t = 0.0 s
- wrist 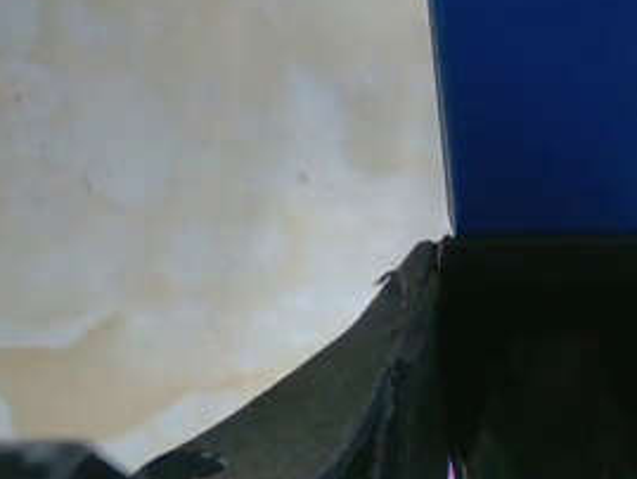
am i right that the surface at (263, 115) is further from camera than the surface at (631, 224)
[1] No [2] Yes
2
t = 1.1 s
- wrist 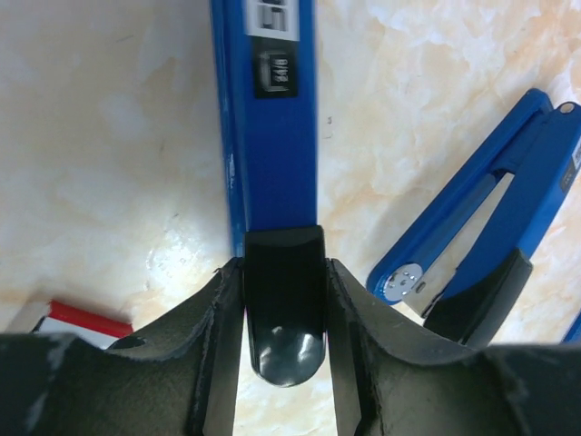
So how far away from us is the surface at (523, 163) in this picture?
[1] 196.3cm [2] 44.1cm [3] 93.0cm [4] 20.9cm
4
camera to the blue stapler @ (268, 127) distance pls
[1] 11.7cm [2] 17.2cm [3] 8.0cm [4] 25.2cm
1
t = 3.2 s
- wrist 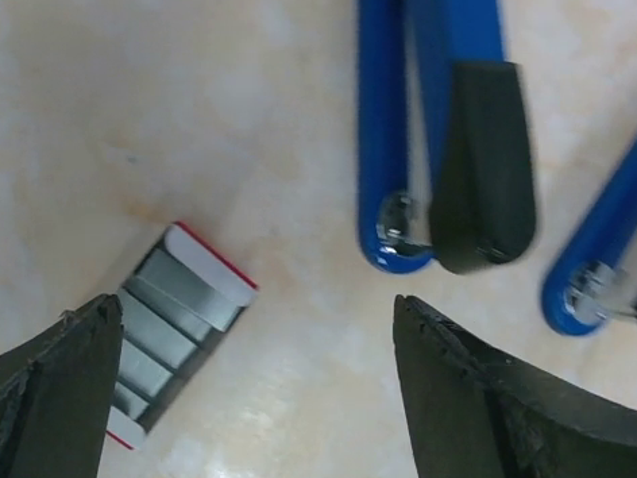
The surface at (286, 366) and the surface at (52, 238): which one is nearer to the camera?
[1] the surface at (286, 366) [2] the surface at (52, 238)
2
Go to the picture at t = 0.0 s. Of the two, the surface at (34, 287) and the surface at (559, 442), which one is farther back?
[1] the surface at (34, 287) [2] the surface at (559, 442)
1
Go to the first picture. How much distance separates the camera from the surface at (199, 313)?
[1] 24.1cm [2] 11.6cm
1
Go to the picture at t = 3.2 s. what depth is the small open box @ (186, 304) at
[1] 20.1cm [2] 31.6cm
1
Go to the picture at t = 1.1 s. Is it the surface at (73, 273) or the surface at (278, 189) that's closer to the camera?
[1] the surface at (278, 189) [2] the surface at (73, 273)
1
